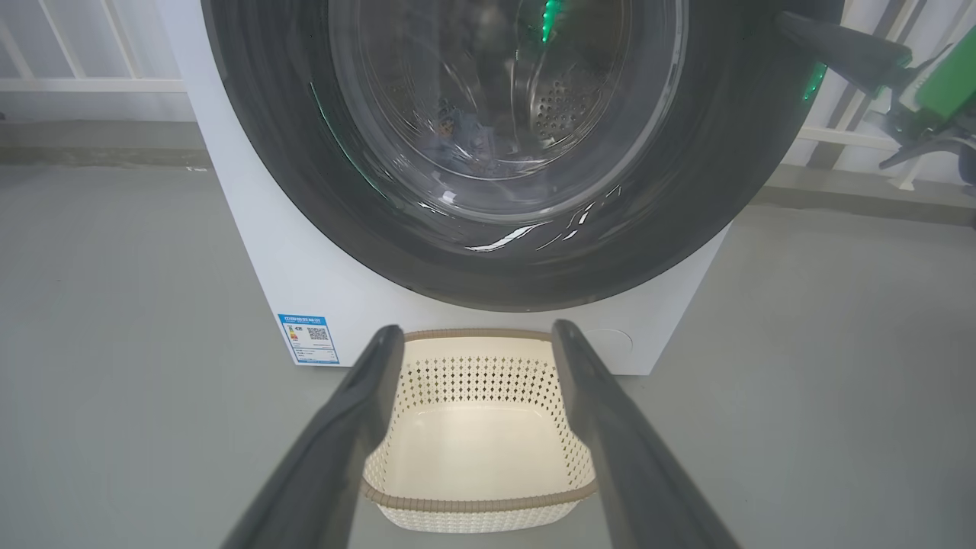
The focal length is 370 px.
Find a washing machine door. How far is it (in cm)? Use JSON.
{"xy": [305, 175], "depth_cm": 35.0}
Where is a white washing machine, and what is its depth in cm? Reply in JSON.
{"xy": [252, 252], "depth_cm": 44.0}
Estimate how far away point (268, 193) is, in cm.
39.1
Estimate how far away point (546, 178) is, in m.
0.41
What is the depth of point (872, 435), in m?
0.54
